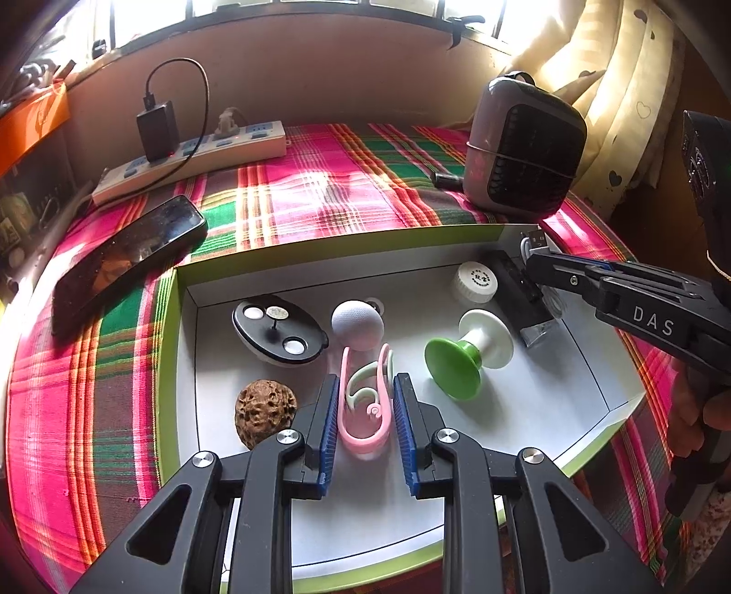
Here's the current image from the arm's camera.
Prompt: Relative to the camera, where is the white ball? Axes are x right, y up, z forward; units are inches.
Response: (-0.1, -0.2, 5.0)

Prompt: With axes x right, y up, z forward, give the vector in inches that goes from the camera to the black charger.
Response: (-9.0, 7.8, 7.9)

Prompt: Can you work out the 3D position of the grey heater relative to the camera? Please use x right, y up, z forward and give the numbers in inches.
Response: (5.3, 5.4, 7.0)

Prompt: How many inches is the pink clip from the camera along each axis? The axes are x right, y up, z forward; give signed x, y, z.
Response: (0.0, -1.5, 4.3)

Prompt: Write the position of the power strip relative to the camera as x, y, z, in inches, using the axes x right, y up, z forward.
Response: (-7.4, 6.6, 9.1)

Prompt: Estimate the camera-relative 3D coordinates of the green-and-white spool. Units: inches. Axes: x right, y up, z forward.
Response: (1.6, -0.8, 4.3)

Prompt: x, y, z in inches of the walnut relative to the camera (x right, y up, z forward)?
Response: (-1.4, -1.5, 3.7)

